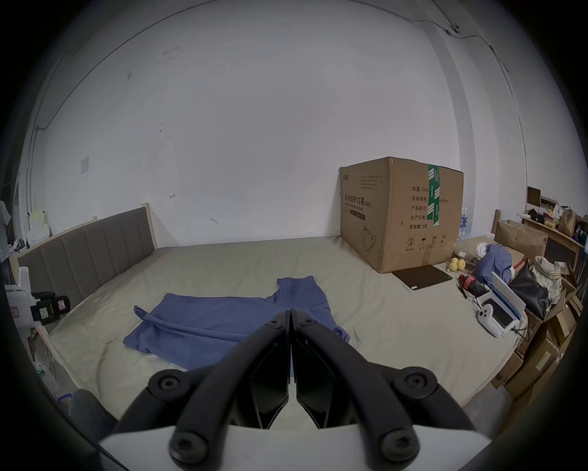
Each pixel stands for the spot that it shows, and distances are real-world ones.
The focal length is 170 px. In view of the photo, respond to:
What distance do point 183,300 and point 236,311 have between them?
9.39 inches

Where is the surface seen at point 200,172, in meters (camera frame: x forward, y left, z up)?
(1.078, 0.668, 0.452)

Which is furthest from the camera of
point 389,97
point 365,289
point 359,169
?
point 389,97

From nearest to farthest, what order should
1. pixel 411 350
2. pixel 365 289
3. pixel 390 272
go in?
pixel 411 350 < pixel 365 289 < pixel 390 272

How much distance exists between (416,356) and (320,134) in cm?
126.5

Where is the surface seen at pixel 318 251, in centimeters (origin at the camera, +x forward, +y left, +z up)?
(98.8, -14.1, -9.0)

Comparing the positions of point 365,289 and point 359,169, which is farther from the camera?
point 359,169

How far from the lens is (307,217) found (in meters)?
1.233

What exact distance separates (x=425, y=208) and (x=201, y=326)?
0.970 meters

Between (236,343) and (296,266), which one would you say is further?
(296,266)

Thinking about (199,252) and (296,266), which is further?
(199,252)

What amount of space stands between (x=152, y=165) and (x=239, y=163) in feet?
2.496

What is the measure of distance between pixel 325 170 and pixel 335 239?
486mm

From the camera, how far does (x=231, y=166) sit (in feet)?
3.572

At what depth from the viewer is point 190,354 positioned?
12.87 inches

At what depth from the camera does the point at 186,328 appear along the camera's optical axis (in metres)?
0.412

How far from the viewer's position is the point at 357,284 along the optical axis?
64.0 centimetres

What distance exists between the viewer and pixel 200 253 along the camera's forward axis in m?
1.021

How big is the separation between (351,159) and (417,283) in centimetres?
92.5

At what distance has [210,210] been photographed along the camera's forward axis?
1.162 metres

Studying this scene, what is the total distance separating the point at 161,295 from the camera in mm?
561

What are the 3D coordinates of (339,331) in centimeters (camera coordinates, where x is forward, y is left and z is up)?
(41.9, -12.3, -25.8)

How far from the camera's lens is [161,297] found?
0.548 metres
